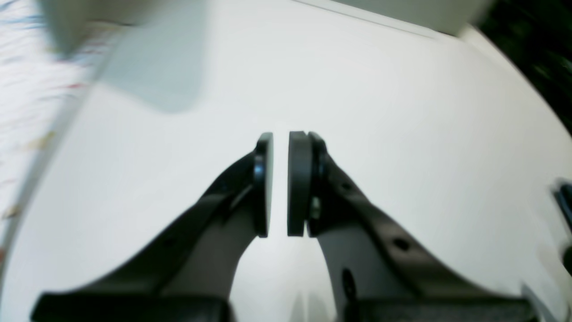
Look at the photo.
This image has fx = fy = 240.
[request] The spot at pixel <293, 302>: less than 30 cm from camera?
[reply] Yes.
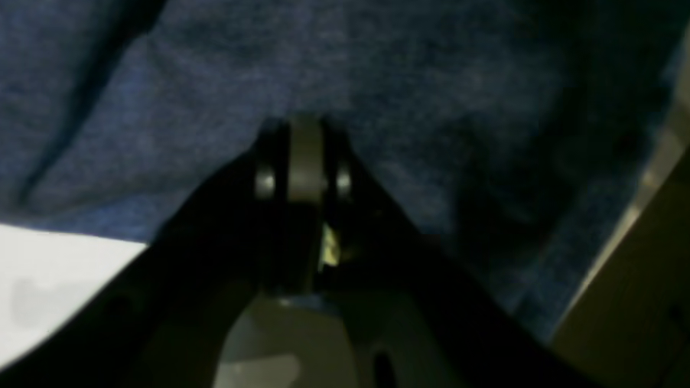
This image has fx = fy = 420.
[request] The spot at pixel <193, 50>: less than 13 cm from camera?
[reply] Yes.
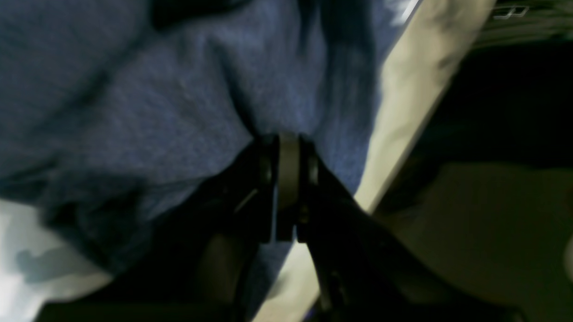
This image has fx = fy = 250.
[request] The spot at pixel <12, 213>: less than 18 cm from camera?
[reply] Yes.
